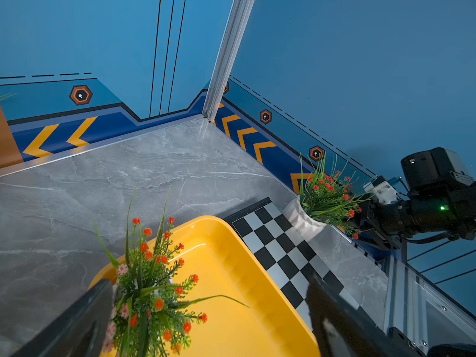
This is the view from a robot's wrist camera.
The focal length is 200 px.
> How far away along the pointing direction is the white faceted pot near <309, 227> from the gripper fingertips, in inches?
11.7 in
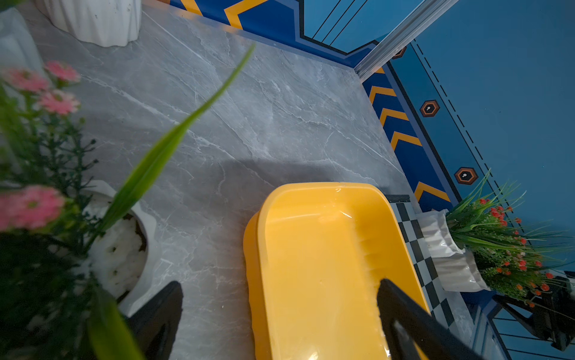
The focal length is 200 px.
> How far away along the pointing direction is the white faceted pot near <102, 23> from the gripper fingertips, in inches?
7.4 in
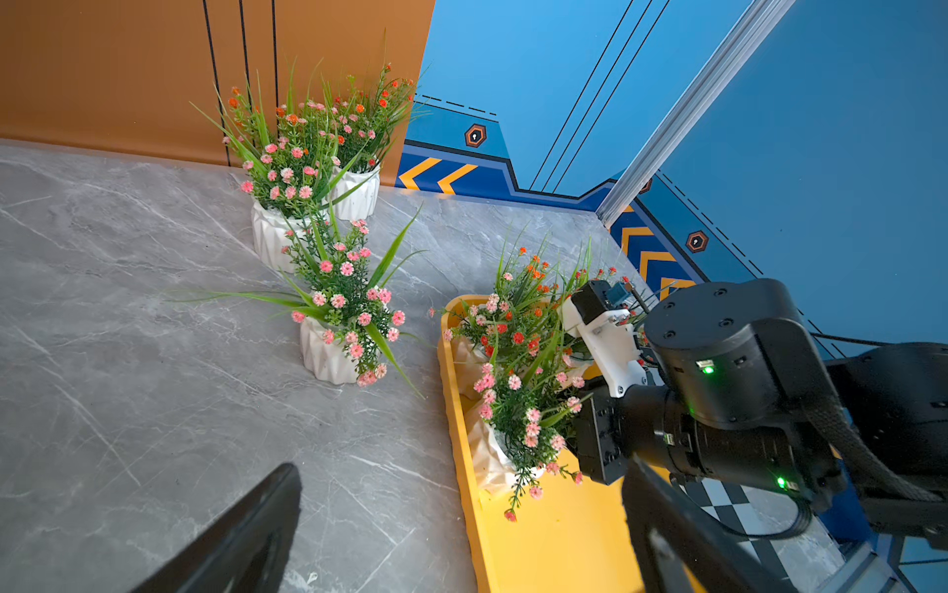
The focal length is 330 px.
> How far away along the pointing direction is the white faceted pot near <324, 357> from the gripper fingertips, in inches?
8.3 in
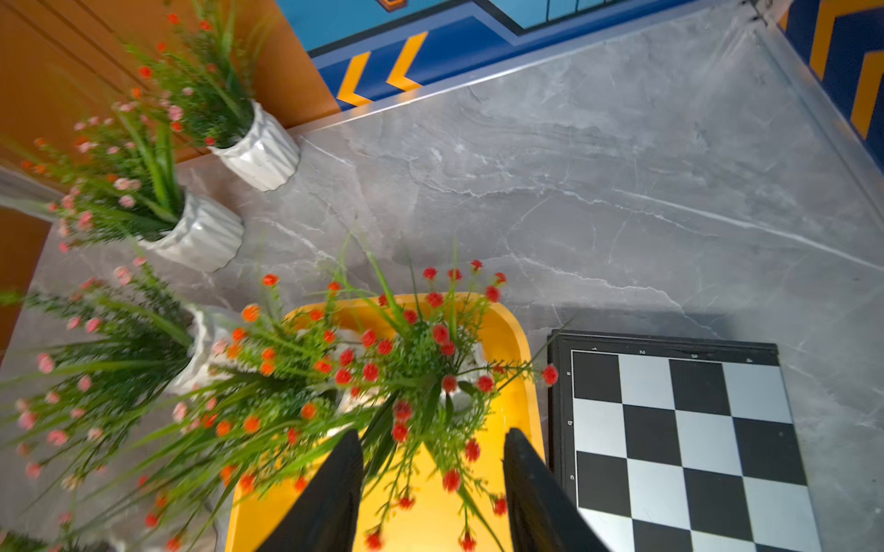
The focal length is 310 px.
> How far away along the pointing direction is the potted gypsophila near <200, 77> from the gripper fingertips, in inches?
12.7 in
